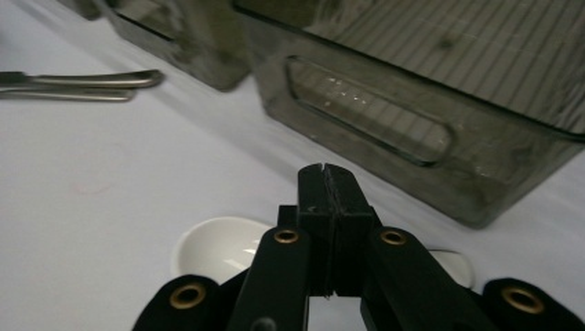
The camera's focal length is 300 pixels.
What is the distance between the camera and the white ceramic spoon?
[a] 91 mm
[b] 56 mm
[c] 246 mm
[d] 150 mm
[d]
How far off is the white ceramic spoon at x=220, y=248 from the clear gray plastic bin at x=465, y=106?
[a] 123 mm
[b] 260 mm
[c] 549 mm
[a]
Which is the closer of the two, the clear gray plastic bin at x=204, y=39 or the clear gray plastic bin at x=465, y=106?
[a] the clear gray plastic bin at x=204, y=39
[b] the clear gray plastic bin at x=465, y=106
[b]
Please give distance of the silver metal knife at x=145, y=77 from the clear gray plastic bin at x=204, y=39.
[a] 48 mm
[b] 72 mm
[b]
